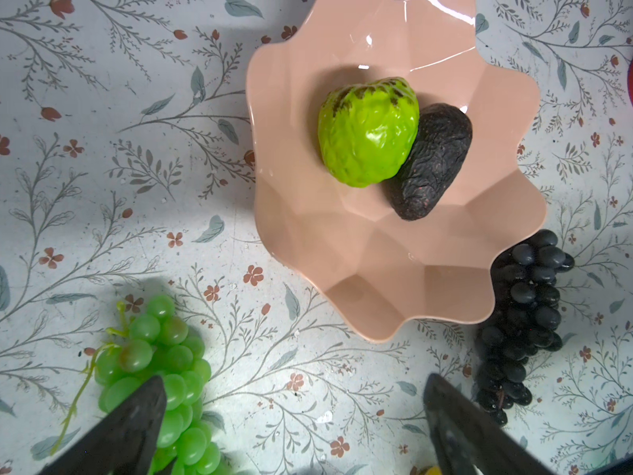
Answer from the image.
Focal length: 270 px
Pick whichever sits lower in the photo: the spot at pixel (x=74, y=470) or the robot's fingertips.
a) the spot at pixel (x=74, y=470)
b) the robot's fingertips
a) the spot at pixel (x=74, y=470)
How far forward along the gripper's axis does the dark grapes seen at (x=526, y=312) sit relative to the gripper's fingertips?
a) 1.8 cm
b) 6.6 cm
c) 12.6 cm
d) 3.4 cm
c) 12.6 cm
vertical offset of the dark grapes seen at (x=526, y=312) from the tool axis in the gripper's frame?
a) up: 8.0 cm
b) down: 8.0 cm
b) down: 8.0 cm
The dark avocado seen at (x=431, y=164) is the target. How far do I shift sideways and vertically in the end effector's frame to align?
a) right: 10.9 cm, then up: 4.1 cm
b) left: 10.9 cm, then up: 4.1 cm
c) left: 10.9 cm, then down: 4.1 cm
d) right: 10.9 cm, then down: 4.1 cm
a) right: 10.9 cm, then up: 4.1 cm
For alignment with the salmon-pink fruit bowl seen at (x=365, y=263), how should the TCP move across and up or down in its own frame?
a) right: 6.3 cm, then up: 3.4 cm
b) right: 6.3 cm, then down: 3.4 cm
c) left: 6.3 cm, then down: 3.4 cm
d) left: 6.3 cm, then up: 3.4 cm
b) right: 6.3 cm, then down: 3.4 cm
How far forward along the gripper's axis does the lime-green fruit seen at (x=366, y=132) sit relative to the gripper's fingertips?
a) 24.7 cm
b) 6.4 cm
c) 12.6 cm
c) 12.6 cm
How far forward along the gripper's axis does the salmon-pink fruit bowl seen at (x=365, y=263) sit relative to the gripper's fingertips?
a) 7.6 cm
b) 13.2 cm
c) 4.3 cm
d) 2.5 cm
b) 13.2 cm
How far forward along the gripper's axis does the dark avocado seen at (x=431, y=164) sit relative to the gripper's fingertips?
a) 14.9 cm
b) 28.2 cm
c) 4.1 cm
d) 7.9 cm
a) 14.9 cm
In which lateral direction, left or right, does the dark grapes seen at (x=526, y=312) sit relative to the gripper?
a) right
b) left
a) right
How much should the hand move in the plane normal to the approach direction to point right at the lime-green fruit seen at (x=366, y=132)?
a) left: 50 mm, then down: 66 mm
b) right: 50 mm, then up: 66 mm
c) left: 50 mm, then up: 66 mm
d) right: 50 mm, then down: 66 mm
b) right: 50 mm, then up: 66 mm
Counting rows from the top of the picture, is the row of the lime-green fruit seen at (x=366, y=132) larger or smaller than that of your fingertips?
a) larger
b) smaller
b) smaller
